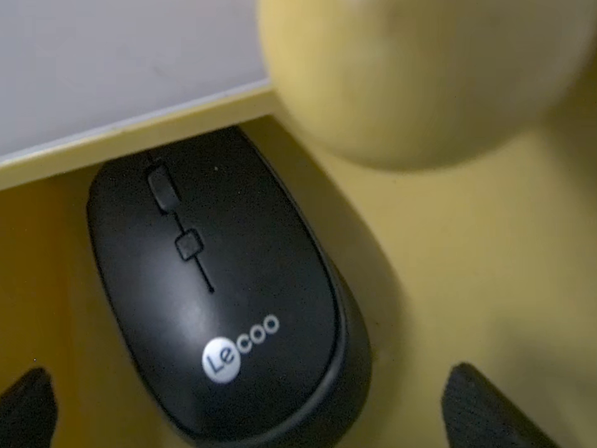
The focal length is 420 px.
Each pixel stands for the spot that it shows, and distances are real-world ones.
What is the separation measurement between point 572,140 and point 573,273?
3.8 cm

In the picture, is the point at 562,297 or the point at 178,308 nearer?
the point at 178,308

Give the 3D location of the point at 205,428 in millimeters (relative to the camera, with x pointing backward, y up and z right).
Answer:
(-105, -44, -23)

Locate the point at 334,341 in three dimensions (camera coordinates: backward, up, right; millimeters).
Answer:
(-106, -25, 7)

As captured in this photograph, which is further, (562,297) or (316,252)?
(562,297)

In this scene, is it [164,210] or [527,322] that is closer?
[164,210]

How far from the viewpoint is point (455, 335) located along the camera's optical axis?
135 mm

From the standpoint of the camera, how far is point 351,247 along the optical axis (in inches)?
5.47

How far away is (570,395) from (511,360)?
1.6cm

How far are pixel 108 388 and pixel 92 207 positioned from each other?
55mm

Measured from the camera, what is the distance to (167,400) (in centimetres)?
10.7

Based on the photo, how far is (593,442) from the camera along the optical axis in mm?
131

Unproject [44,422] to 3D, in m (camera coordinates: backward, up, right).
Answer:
(-0.090, -0.039, -0.055)

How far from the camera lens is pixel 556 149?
5.59 inches

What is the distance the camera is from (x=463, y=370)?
10.1 centimetres

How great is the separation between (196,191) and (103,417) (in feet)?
0.246

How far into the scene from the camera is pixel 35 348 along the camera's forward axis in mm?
116

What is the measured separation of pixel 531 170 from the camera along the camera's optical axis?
5.55 inches

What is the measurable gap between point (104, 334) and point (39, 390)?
4.9 centimetres

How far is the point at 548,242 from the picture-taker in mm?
138

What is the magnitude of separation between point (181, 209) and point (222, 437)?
5.2 centimetres
